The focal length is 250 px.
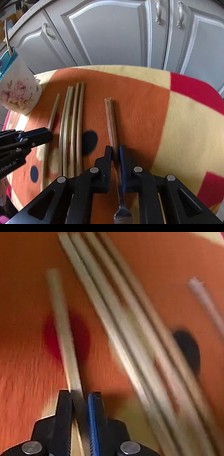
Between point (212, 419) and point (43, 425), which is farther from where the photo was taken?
point (212, 419)

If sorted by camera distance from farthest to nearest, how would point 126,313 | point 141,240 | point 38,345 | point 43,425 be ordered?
point 141,240, point 126,313, point 38,345, point 43,425

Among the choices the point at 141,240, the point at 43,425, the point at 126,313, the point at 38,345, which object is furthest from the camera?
the point at 141,240

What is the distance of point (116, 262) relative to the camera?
166 mm

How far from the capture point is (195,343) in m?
0.173

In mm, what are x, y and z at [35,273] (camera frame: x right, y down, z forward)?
(-45, -42, 143)

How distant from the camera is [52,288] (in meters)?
0.144

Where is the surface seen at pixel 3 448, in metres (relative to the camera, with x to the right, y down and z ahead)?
(-0.051, 0.051, 0.107)

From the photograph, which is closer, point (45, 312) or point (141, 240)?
point (45, 312)

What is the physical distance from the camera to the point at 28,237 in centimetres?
14.9

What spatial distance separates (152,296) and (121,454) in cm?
11.8

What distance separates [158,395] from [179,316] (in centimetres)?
6.1

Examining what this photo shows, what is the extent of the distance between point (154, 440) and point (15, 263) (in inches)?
5.24

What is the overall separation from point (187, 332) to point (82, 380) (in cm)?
8.4

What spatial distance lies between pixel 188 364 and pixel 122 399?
0.053 meters

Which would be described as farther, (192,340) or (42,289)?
(192,340)

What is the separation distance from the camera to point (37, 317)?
5.31 inches

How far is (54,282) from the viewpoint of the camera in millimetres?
145

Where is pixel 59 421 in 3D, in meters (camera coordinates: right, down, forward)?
(-0.020, 0.030, 0.093)

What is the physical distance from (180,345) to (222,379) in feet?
0.144

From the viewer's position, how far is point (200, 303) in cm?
18.7

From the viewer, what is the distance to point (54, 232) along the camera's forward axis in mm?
157

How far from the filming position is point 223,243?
0.766 feet
